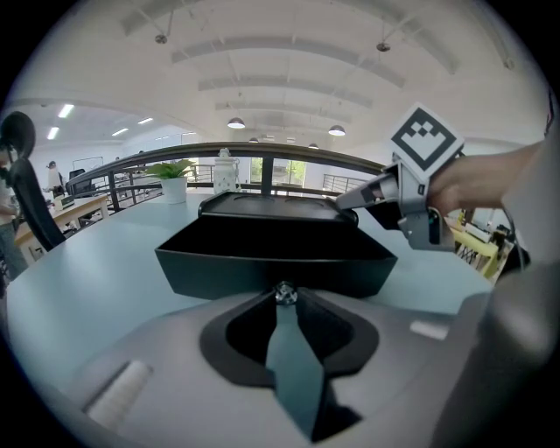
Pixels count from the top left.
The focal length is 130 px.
1. If I'm looking through this camera, how far away is the box lid at x=271, y=204? Report lengths in mm.
About 218 millimetres.
2. Find the distance between the spot at x=307, y=151 and the camera. Report lengths in mm.
About 661 millimetres.
3. At what distance from the camera does the spot at x=381, y=290 appear? Report lengths in mm.
About 152 millimetres.
4. If I'm looking through this camera, how far away is the spot at x=217, y=185? Report lengths in mm.
About 418 millimetres.
5. Where along the depth axis is the spot at x=250, y=129, counting from the camera? Report lengths in mm.
About 5289 millimetres.
6. In three-dimensional space, how far apart are the box lid at x=271, y=204 and the spot at x=388, y=149? Report lengths in mm.
About 4900 millimetres.
